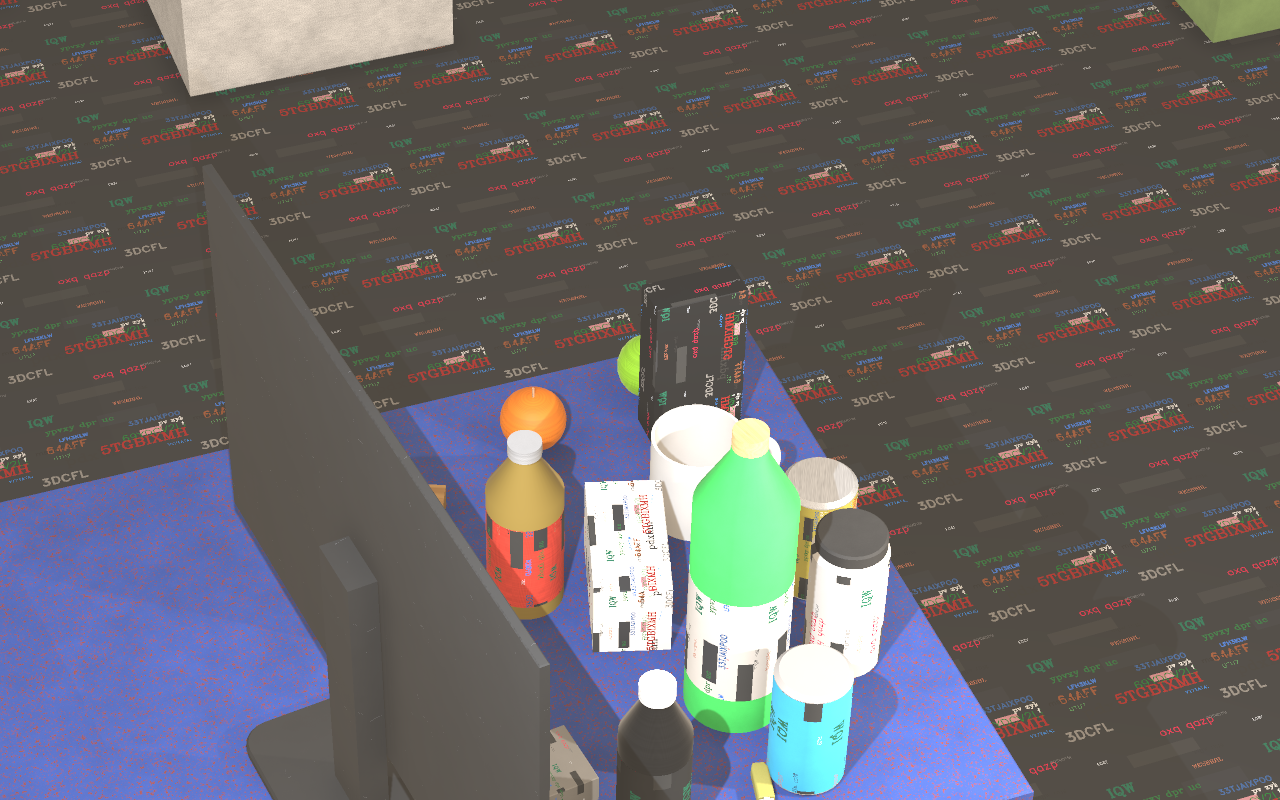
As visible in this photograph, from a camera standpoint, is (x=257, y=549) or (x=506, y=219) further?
(x=506, y=219)

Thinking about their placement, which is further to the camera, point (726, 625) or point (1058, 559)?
point (1058, 559)

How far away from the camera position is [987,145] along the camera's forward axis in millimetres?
4701

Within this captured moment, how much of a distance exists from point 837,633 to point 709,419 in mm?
273

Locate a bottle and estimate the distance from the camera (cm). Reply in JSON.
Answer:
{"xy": [655, 744], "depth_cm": 234.4}

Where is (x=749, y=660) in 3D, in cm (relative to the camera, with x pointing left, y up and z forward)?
(-9.1, -21.7, 248.3)

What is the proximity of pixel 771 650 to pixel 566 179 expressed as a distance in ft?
7.243

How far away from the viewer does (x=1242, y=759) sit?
376.5 cm

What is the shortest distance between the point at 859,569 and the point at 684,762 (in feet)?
0.814

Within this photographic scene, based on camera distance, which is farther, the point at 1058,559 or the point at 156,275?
the point at 156,275

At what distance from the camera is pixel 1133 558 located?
158.53 inches

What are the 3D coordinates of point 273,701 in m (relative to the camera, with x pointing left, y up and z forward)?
(0.315, -0.259, 2.558)

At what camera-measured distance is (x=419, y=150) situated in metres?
4.659

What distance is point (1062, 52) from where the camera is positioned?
192.61 inches

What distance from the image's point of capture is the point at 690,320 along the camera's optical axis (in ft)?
8.909

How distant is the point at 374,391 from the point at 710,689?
179.9cm

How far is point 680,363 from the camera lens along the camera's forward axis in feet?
9.012

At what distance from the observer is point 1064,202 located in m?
4.598
